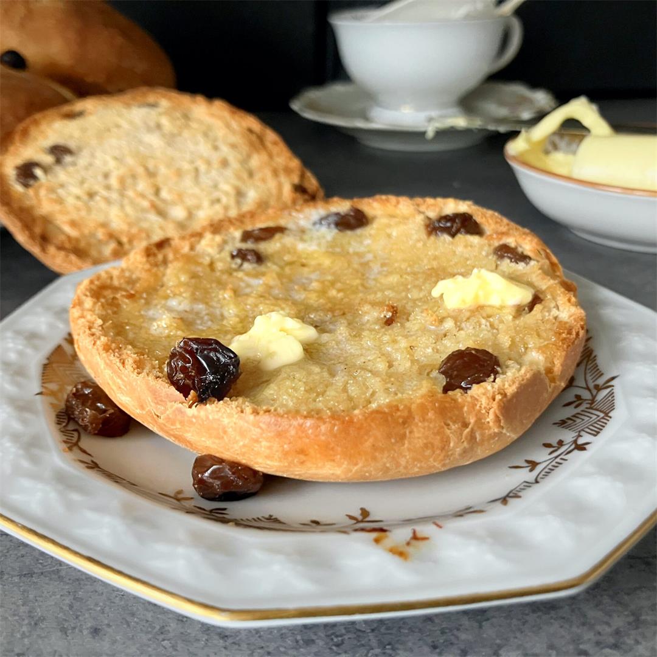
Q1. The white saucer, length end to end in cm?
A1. 12.6

